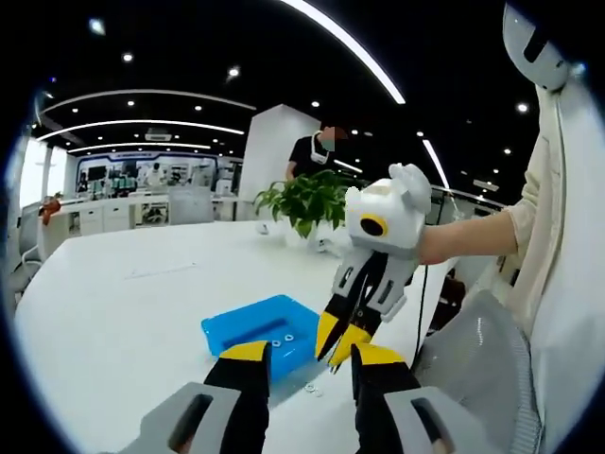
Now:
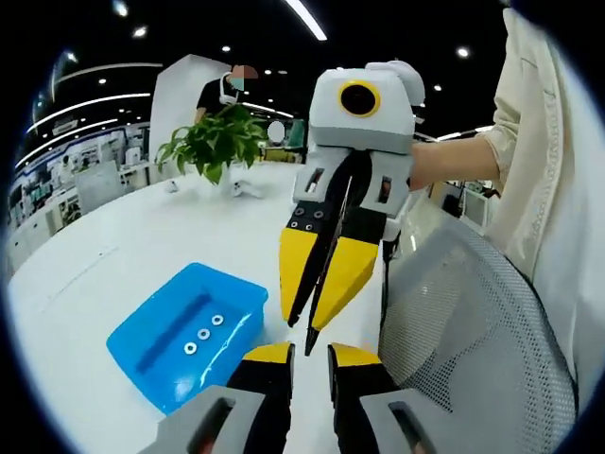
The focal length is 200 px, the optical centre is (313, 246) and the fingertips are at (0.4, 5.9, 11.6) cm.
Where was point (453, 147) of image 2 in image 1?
[475, 226]
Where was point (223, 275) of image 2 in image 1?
[304, 309]
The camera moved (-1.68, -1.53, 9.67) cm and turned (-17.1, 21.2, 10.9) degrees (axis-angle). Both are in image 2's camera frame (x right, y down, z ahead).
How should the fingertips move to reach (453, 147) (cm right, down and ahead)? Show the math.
Match in image 1: (475, 226)
Lens distortion: too large to triangulate
Estimated depth ≈ 17.8 cm
Right of the camera ≈ 17.1 cm
Down from the camera ≈ -12.2 cm
From the fingertips = (right, down, depth) − fingertips = (17.1, -12.2, 17.8) − (0.4, 5.9, 11.6) = (16.7, -18.1, 6.2) cm
Is that point where the fingertips would close? no
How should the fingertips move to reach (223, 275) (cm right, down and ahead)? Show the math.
Match in image 1: (304, 309)
Lens distortion: small
Without the rotation = (304, 309) rotated by (17.1, -21.2, -10.9) degrees = (235, 257)
Parallax in y = 257 − 275 = -18 px
Pixels from centre = 257 − 246 = 11 px
Depth = (focal length × move down − pixels from centre × move ahead) ÷ parallax = (200 × (-1.53) − 11 × 9.67) ÷ (-18) = (-306 − 106.37) ÷ (-18) = -412.37 ÷ (-18) = 22.9 cm
Right of the camera ≈ -11.2 cm
Down from the camera ≈ 3.7 cm
From the fingertips = (right, down, depth) − fingertips = (-11.2, 3.7, 22.9) − (0.4, 5.9, 11.6) = (-11.6, -2.2, 11.3) cm
Is that point where the fingertips would close? no
